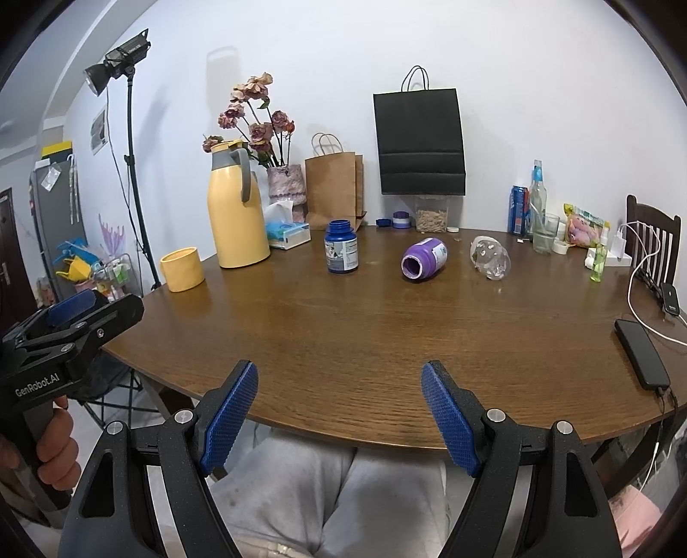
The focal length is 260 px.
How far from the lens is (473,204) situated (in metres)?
0.773

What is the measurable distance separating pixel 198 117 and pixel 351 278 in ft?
3.639

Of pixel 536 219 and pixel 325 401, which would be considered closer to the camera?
pixel 325 401

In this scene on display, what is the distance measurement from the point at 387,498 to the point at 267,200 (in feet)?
3.063

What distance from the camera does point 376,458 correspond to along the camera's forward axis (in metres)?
0.303

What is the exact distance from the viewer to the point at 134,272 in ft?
5.039

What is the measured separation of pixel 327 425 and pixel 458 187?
688 millimetres

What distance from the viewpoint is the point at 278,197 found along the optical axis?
841 mm

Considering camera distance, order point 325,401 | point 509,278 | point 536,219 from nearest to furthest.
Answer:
point 325,401 → point 509,278 → point 536,219

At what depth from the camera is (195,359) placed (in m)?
0.306

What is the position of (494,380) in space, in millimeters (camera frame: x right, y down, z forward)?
(164, 94, 232)

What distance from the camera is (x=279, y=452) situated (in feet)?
0.992

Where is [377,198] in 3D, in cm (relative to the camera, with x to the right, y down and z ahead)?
(13.2, -32.2, 86.9)

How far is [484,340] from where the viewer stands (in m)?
0.293

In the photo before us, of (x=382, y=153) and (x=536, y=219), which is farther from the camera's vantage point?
(x=382, y=153)

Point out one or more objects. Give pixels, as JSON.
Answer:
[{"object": "phone", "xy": [641, 354]}, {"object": "drinking glass", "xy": [545, 234]}]

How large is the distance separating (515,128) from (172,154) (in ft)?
4.931

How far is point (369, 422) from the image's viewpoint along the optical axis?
0.694 feet
